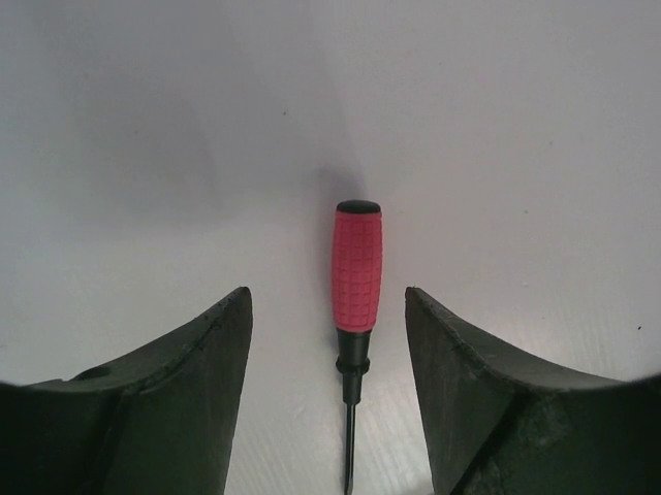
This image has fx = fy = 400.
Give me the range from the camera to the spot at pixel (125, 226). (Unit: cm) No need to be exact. Roughly 17 cm from the viewpoint.
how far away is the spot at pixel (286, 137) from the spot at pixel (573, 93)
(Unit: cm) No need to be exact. It comes to 13 cm.
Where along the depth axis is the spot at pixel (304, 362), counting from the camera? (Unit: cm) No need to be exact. Close to 19 cm.
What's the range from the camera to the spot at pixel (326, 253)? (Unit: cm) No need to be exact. Roughly 18 cm.
